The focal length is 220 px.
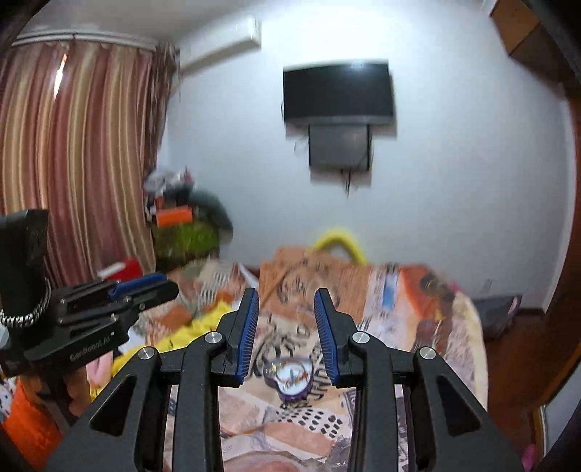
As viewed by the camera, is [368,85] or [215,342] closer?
[215,342]

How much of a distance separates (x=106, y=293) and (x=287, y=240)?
1.598 meters

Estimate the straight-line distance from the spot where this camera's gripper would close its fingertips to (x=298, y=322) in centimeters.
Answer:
56.6

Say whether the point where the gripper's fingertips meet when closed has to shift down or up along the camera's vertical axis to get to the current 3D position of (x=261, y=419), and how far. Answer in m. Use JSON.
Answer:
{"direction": "down", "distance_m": 0.278}

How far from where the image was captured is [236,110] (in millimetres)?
1580

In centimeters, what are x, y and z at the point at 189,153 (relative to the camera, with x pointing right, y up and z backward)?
(-90.1, 82.7, -190.2)

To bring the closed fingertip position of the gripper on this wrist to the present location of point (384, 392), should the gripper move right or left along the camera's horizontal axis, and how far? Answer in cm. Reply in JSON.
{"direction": "right", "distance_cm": 2.8}

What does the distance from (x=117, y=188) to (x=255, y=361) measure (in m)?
1.810

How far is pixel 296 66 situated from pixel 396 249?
1.504m

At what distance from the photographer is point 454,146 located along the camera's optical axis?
1.024 m

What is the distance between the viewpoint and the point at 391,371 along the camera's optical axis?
0.186ft

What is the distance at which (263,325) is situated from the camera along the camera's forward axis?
65.4cm

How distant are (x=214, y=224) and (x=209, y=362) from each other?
6.142 feet

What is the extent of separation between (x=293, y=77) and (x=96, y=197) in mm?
1752

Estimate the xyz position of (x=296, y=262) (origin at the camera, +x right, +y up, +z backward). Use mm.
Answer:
(47, -80, -808)

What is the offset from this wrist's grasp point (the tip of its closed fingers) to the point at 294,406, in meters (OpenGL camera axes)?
(0.019, -0.267, -0.197)

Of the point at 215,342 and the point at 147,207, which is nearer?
the point at 215,342

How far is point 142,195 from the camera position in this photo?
65.86 inches

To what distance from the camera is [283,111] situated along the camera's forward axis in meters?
1.438

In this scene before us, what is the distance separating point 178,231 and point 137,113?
123.5cm

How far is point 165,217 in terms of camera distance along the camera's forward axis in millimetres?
1490

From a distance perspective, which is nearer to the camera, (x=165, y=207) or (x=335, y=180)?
(x=335, y=180)

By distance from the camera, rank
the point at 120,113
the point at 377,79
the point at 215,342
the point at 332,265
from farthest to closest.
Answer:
1. the point at 120,113
2. the point at 377,79
3. the point at 332,265
4. the point at 215,342

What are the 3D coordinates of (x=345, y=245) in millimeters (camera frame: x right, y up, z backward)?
(431, -41, -1523)

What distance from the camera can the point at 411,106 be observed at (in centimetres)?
106.8

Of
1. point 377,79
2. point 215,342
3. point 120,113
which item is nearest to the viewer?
point 215,342

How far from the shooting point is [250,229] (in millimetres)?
1849
